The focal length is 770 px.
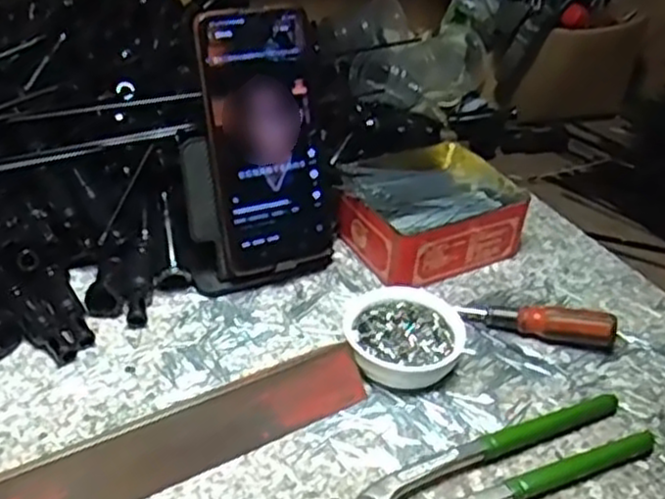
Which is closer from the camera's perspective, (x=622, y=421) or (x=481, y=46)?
(x=622, y=421)

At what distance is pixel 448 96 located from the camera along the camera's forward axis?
2.655 feet

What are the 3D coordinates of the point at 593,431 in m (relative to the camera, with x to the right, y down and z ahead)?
(0.152, 0.106, 0.451)

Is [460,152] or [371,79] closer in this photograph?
[460,152]

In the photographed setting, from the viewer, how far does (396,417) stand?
449 millimetres

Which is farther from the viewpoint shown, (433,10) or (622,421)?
(433,10)

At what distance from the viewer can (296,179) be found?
524mm

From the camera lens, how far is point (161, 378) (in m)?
0.460

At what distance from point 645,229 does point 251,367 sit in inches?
15.72

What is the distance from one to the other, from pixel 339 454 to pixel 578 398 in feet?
0.519

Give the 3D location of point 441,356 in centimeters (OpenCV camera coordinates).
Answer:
(6.6, 6.5, 46.8)

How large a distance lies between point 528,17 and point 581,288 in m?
0.317

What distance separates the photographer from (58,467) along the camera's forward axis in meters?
0.368

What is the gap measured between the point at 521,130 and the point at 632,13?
0.580 feet

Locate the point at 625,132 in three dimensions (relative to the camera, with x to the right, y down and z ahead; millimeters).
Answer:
(284, -113, 754)

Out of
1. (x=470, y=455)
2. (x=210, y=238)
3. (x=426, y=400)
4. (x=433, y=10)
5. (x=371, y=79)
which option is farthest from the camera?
(x=433, y=10)

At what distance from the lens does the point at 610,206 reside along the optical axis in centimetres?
71.6

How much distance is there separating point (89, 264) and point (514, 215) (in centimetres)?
30.4

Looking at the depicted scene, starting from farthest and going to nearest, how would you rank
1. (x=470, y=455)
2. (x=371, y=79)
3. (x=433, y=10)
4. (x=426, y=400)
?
(x=433, y=10) > (x=371, y=79) > (x=426, y=400) > (x=470, y=455)

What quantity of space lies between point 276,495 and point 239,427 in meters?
0.042

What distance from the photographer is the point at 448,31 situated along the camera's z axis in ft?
2.756

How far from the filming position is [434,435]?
0.440m

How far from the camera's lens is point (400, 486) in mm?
395
